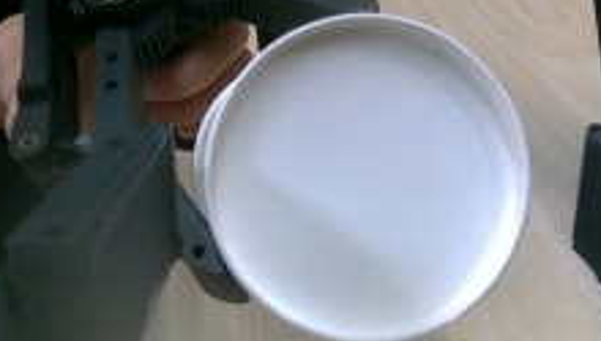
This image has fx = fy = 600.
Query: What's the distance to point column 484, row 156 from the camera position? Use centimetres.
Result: 9.9
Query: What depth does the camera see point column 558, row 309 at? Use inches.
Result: 8.4
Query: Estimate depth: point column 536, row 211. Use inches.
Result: 9.5
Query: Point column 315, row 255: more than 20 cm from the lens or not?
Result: no
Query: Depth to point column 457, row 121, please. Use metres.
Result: 0.099
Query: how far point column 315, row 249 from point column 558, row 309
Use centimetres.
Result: 15.3
